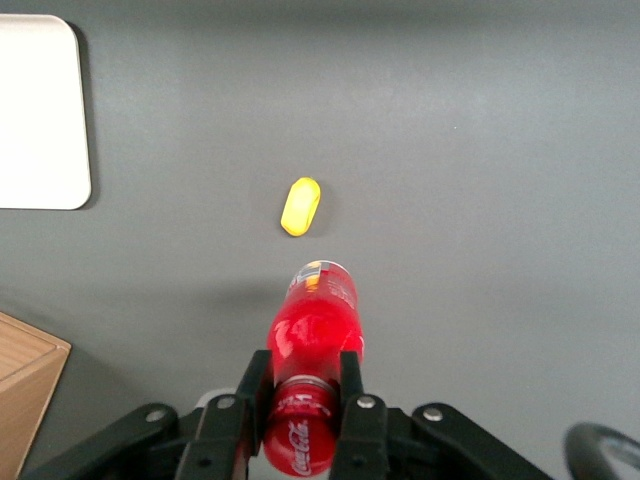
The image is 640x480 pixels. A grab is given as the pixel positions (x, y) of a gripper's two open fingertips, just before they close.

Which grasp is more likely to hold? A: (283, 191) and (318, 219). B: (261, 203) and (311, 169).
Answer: A

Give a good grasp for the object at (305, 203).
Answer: [[281, 197], [321, 213]]

